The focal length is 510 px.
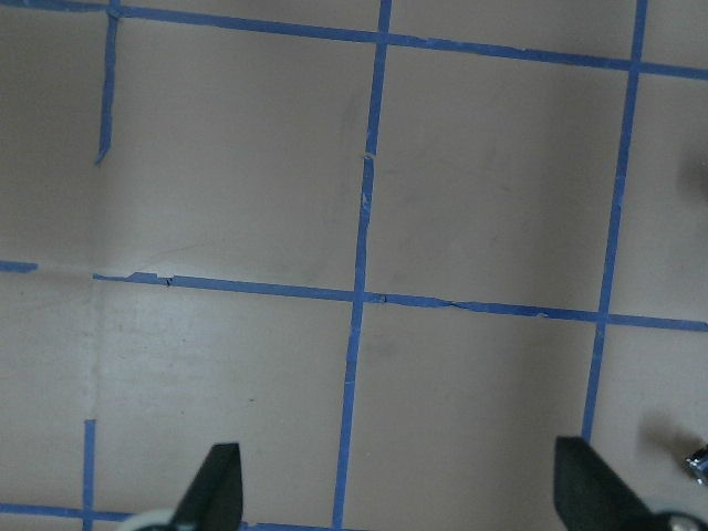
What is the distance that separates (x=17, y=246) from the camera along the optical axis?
0.480 metres

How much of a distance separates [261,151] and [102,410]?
29.4 cm

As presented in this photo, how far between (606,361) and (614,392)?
33mm

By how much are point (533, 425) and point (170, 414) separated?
356 mm

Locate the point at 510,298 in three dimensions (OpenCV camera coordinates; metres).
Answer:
(0.149, 0.031, 0.497)

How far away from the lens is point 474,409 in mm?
507

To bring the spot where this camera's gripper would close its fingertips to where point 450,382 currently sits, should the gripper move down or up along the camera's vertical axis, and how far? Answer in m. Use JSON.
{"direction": "down", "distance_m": 0.057}

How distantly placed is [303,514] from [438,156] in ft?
1.231

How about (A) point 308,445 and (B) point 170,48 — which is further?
(A) point 308,445

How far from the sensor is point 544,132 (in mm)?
483

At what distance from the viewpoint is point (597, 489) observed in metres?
0.119

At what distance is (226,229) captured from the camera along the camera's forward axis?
19.06 inches

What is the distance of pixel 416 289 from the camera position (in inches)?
19.45

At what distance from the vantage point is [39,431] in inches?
19.59

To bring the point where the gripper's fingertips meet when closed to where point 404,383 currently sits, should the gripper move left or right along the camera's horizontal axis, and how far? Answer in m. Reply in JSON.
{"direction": "right", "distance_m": 0.035}

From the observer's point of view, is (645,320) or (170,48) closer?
(170,48)

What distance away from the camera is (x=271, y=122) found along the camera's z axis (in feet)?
1.561

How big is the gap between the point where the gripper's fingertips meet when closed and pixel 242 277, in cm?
35.3

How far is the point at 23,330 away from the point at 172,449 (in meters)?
0.181

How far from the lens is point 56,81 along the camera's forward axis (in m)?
0.467

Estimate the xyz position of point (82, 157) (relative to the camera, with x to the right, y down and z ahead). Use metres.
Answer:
(-0.253, -0.100, 0.474)

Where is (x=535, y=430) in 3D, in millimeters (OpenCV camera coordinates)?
(178, 164, 510)

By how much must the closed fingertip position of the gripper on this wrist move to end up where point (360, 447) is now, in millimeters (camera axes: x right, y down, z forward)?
(-8, 122, 347)

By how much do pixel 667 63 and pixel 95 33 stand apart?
529mm
